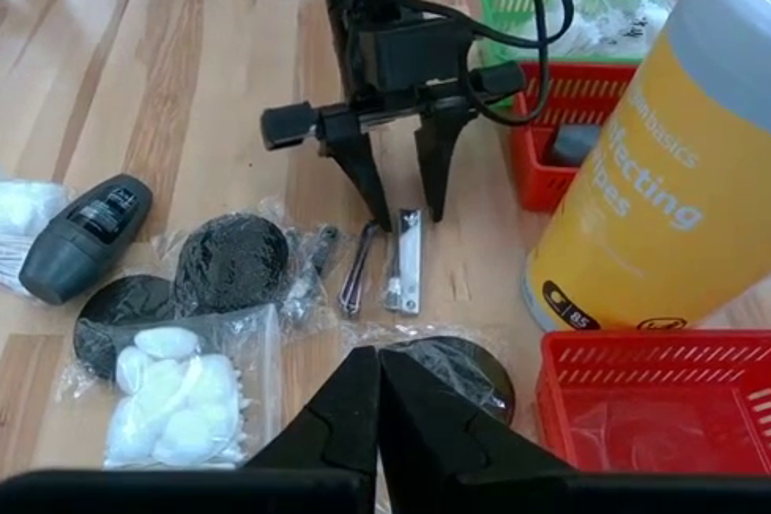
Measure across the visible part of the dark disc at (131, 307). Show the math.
Physical size ~ 7.3 cm
Endpoints: (79, 361), (160, 278)
Apparent size = sqrt((160 - 79)**2 + (361 - 278)**2) = 116 px
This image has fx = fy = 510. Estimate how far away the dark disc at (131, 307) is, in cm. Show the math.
Depth = focal length * physical size / apparent size = 510 * 7.3 / 116 = 32.1 cm
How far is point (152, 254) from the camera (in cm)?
36.6
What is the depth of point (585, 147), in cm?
36.4
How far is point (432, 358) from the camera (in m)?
0.316
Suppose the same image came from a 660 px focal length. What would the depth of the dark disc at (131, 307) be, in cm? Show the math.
Depth = focal length * physical size / apparent size = 660 * 7.3 / 116 = 41.5 cm
